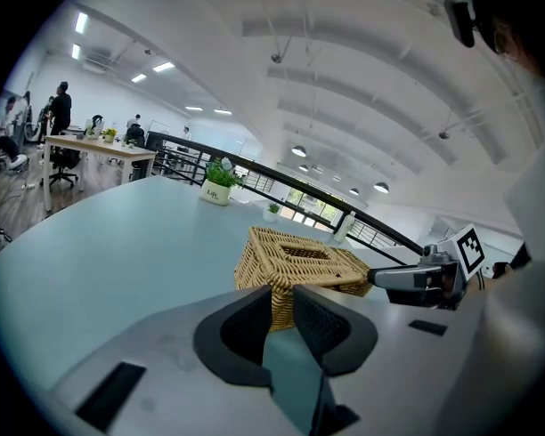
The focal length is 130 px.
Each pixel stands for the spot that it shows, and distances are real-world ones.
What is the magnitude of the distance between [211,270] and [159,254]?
0.310 feet

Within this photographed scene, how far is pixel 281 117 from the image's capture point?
14.225ft

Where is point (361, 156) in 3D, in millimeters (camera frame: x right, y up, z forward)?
(3298, 2353, 4226)

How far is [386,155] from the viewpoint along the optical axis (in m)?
3.459

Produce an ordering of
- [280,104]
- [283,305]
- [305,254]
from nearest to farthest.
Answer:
[283,305] < [305,254] < [280,104]

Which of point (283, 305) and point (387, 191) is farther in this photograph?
point (387, 191)

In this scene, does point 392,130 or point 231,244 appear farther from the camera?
point 392,130

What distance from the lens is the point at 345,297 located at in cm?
6.8

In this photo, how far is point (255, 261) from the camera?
167mm

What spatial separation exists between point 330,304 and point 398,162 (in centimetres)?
571.6

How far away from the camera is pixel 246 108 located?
295.1cm

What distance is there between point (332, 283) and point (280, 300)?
0.225ft

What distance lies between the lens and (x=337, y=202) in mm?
1018

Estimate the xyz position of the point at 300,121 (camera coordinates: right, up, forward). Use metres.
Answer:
(0.968, 3.468, 4.164)

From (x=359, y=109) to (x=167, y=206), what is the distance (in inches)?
173.27

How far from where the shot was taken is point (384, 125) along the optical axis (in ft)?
8.239

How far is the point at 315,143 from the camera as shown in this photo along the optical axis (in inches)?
193.93

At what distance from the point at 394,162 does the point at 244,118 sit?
5056 mm

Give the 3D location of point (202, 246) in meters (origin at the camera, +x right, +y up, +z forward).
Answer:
(-0.147, -0.059, 0.264)

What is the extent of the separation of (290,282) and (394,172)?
6.197 m

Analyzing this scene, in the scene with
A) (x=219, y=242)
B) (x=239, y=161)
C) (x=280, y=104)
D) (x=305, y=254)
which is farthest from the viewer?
(x=280, y=104)

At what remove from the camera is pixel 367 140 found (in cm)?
342.0

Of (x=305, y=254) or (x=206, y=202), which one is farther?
(x=206, y=202)
